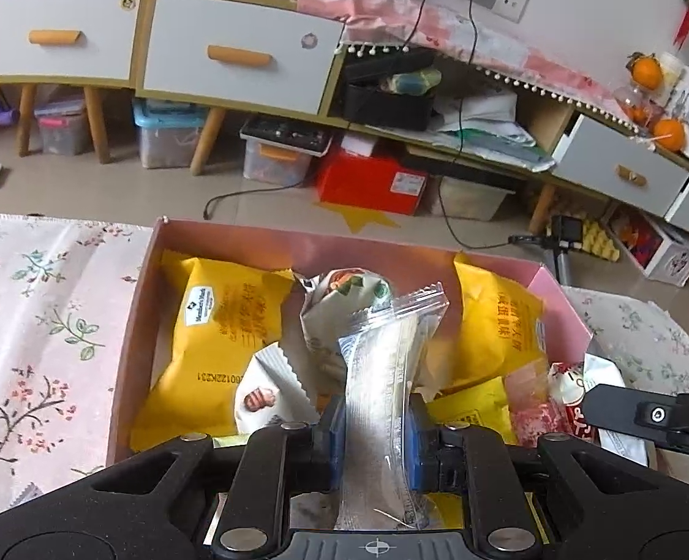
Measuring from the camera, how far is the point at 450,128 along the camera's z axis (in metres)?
0.924

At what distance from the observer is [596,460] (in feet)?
0.254

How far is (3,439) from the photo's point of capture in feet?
0.507

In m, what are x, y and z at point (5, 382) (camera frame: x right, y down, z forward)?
(-0.167, 0.048, 0.174)

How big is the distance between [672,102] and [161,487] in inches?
61.32

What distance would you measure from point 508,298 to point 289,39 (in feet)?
2.378

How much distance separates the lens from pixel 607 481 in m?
0.073

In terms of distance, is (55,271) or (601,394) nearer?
(601,394)

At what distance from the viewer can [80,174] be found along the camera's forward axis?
0.859m

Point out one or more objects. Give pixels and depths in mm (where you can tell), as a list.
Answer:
- clear plastic snack packet (385,375)
- pink box (145,301): 187 mm
- red box (372,179): 989 mm

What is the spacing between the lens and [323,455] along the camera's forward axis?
9.9 cm

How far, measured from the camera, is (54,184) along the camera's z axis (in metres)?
0.813

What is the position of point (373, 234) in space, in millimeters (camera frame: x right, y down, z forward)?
(60, -95, 965)

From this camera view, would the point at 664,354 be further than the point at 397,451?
Yes

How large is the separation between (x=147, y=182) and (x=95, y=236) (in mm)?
708

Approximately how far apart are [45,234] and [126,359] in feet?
0.542

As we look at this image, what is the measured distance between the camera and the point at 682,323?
1.104m

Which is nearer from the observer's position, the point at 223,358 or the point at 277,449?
the point at 277,449
